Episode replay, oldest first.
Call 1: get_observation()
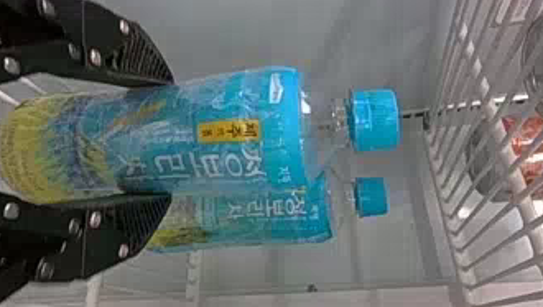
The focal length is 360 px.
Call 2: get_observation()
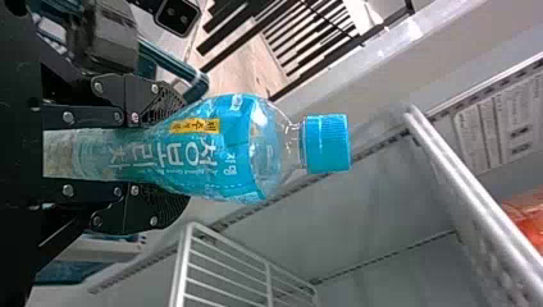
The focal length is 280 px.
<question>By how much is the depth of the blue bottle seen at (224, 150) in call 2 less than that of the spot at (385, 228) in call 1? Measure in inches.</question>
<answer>11.7 inches</answer>
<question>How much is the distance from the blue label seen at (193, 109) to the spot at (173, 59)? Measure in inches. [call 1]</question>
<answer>7.5 inches</answer>
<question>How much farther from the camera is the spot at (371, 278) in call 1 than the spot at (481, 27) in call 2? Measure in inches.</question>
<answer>6.6 inches</answer>
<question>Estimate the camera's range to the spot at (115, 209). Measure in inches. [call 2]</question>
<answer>4.9 inches</answer>
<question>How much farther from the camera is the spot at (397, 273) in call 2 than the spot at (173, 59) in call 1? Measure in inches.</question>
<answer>6.1 inches</answer>
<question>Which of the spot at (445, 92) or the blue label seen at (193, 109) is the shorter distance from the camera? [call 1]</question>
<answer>The blue label seen at (193, 109)</answer>
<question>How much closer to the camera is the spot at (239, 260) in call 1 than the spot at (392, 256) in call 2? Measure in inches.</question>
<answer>2.8 inches</answer>
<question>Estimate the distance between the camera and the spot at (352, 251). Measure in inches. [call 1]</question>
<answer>16.1 inches</answer>
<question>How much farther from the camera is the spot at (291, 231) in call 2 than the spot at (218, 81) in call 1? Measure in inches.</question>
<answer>9.1 inches</answer>
